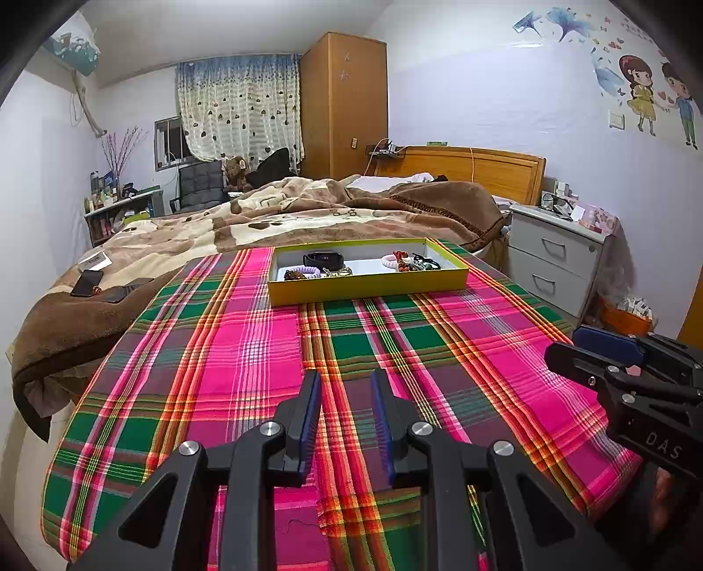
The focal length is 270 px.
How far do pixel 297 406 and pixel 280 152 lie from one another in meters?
2.889

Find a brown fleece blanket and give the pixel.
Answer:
(66, 325)

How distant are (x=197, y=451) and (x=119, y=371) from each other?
251mm

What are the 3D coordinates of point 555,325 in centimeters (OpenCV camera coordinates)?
(28.1, 2.4, 28.7)

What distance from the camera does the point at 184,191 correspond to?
2.066 m

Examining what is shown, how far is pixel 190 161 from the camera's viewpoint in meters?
2.054

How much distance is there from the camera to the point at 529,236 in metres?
0.828

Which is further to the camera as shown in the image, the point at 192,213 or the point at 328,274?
the point at 192,213

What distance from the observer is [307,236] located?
825 millimetres

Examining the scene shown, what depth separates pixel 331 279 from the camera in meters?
0.330

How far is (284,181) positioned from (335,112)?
0.908m

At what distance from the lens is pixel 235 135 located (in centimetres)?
212.4

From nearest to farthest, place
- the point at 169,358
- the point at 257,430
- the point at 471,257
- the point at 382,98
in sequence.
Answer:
1. the point at 257,430
2. the point at 169,358
3. the point at 471,257
4. the point at 382,98

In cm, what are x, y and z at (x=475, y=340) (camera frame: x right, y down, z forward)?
(13.9, 3.6, 27.0)

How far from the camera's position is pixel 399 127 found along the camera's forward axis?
74.00 inches

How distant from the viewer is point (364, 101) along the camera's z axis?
71.31 inches

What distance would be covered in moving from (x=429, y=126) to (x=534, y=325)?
6.262ft

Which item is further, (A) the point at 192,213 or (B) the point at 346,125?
(B) the point at 346,125
